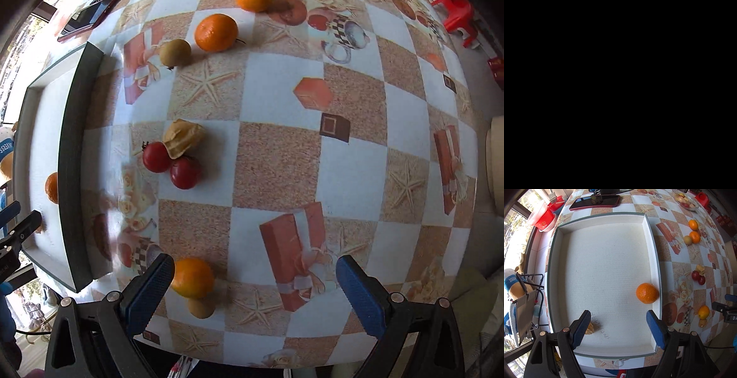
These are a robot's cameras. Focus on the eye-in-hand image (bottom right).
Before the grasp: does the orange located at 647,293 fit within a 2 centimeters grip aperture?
No
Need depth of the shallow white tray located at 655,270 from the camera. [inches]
5.7
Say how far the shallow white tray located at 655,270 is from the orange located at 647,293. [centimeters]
4.5
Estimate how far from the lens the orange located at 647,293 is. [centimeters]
13.2
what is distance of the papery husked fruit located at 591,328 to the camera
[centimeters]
14.6
